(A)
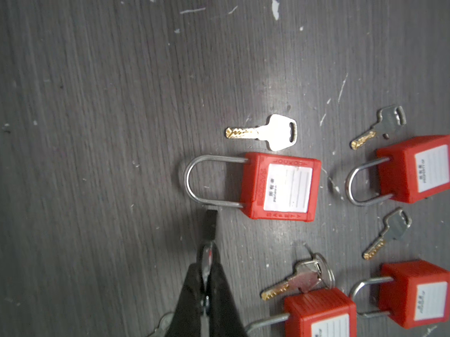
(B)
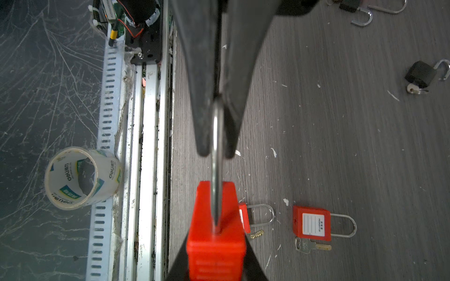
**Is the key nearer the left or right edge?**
Right

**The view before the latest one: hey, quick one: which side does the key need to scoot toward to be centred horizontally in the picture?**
Left

